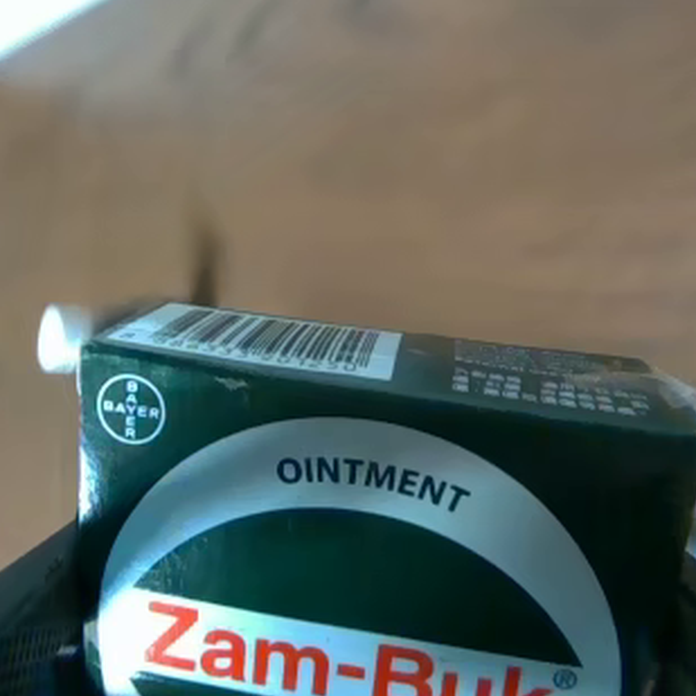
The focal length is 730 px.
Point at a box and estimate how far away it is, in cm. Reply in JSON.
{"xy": [386, 505], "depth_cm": 7.2}
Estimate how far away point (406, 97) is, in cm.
40.9
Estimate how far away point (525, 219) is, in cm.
35.2
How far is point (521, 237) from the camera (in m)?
0.353
